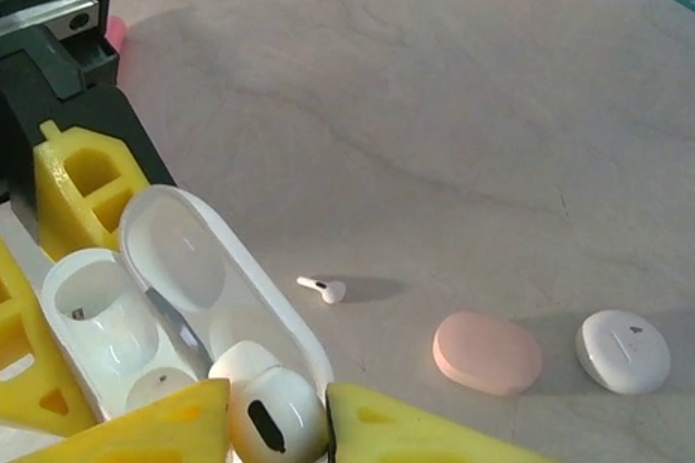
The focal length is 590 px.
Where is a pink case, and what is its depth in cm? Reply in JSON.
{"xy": [484, 354], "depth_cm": 33.6}
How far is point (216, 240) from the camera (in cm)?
11.7
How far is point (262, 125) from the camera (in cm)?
47.9
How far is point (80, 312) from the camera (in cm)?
12.3
